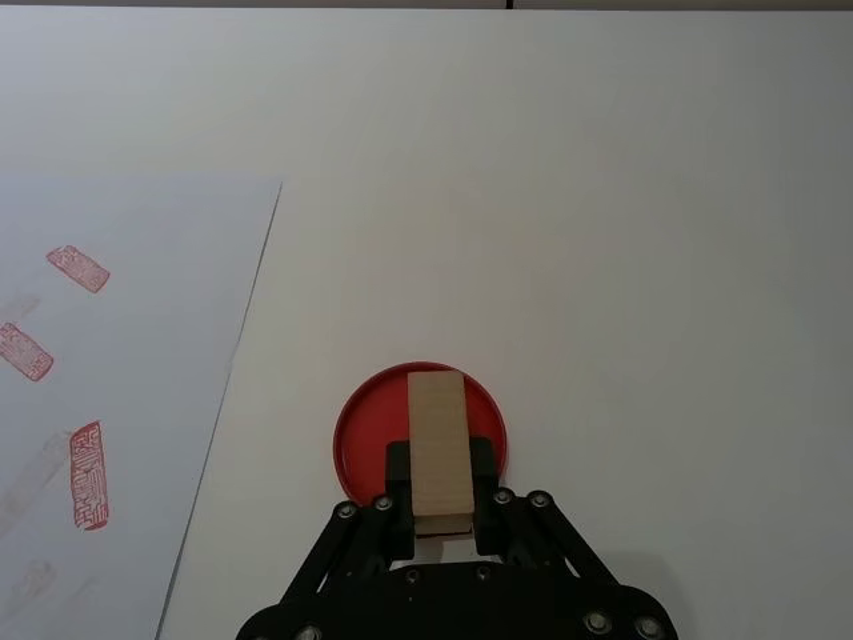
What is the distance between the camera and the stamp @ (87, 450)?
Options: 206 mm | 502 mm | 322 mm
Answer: 206 mm
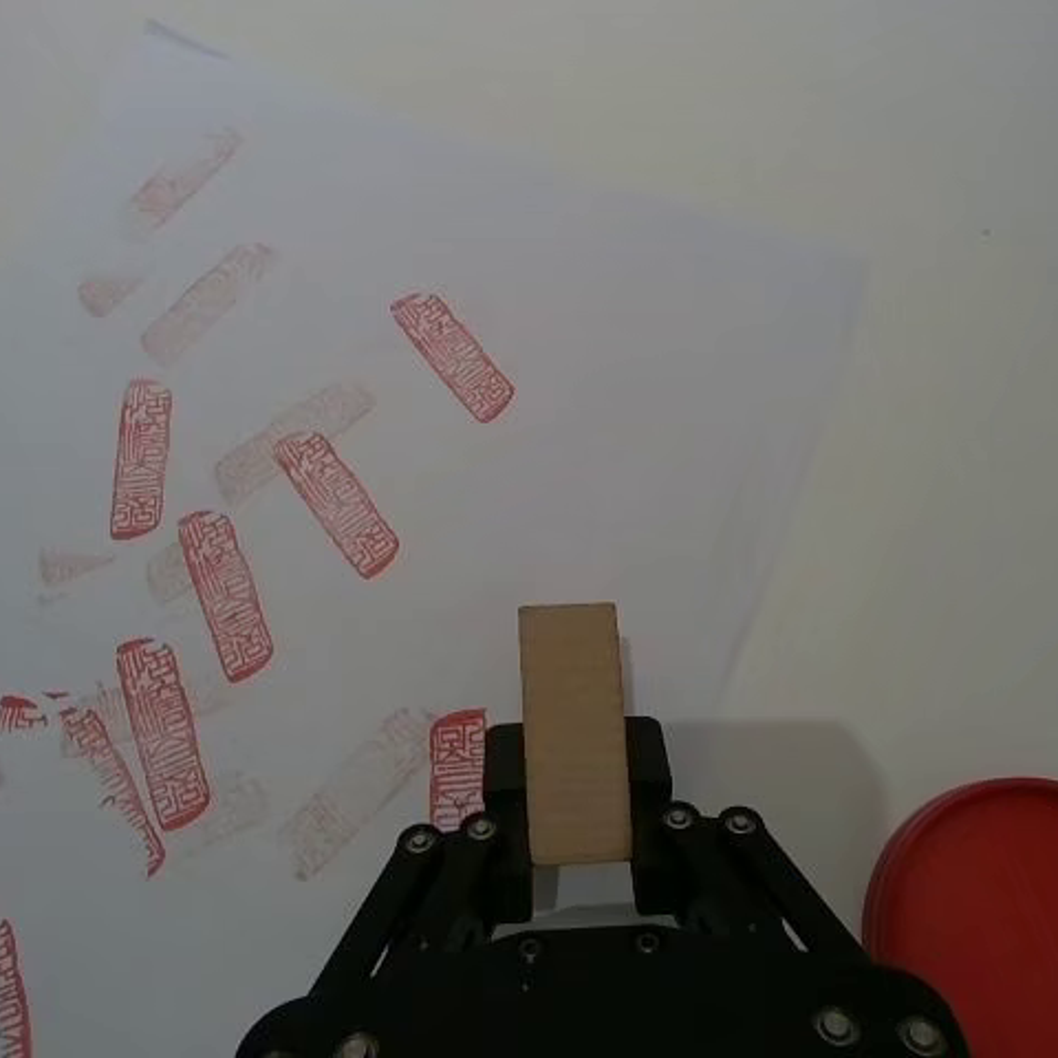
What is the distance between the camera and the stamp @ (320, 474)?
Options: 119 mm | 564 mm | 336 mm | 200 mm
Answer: 200 mm
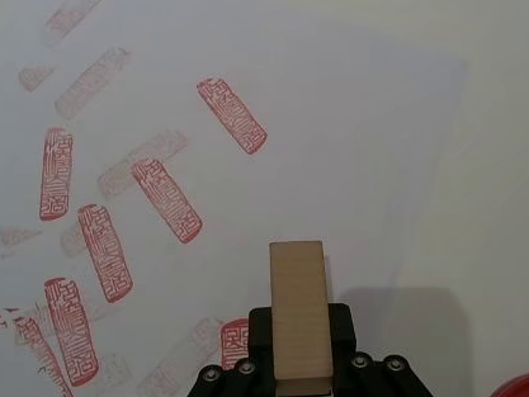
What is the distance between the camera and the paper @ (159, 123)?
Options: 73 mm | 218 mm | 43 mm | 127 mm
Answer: 218 mm
